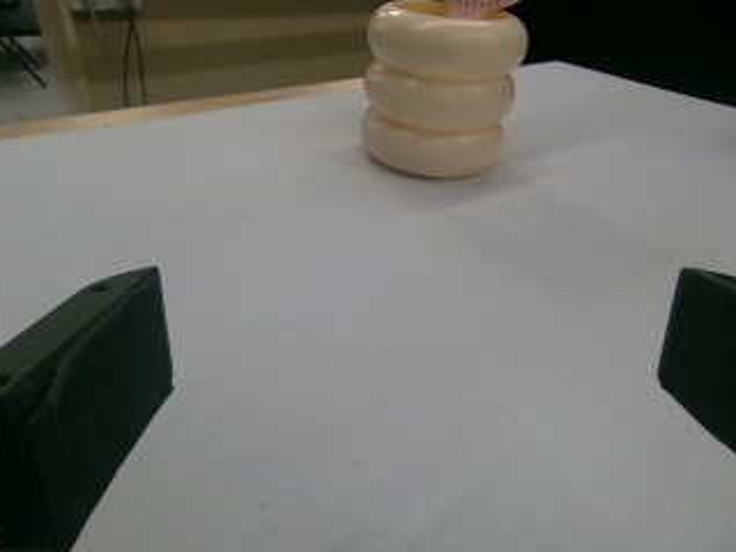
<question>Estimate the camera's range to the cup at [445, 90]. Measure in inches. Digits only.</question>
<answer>12.0</answer>
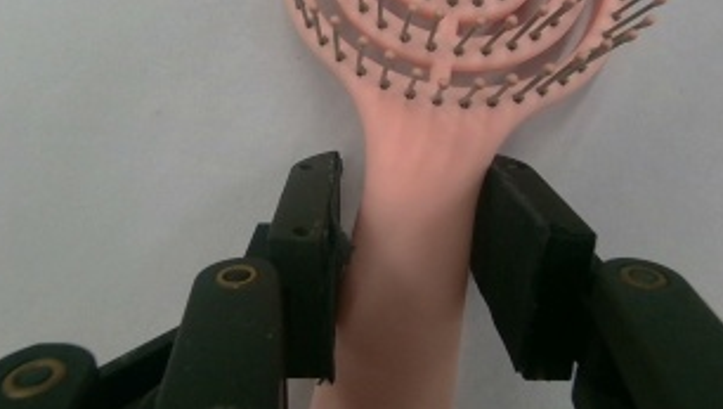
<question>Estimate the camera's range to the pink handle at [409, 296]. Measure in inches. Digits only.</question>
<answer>3.6</answer>
